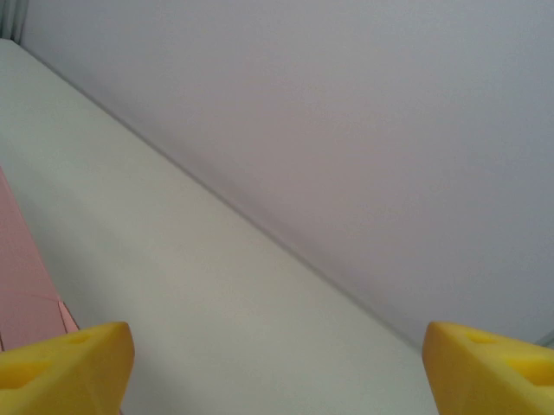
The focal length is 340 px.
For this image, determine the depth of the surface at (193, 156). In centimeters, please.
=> 69.7 centimeters.
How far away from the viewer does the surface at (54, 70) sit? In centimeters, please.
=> 74.5 centimeters.
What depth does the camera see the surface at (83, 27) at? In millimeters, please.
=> 689 millimeters.
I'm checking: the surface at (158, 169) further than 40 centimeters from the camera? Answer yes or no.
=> Yes.
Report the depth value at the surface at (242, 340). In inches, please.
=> 16.6 inches.
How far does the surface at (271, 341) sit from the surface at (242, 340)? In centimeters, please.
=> 4.4 centimeters.
